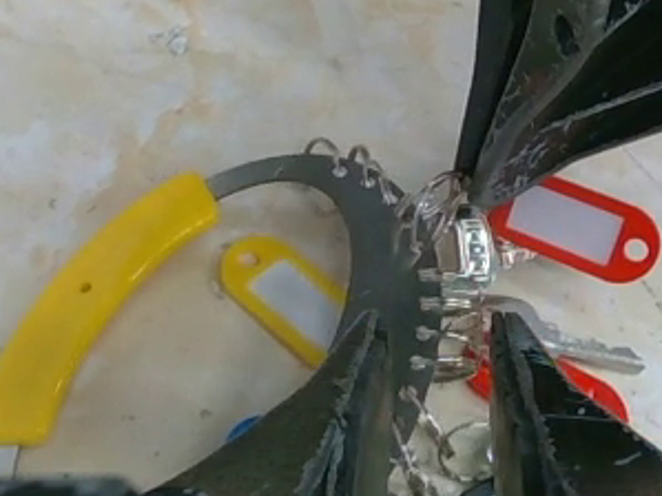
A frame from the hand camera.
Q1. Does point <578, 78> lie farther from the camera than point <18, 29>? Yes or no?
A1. No

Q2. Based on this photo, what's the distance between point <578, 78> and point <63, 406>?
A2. 14.2 cm

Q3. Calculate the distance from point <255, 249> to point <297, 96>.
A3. 5.8 cm

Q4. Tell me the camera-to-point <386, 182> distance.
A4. 23.4 cm

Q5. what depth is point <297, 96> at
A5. 27.4 cm

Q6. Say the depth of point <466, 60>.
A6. 29.5 cm

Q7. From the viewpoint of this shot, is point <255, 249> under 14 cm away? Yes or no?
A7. No

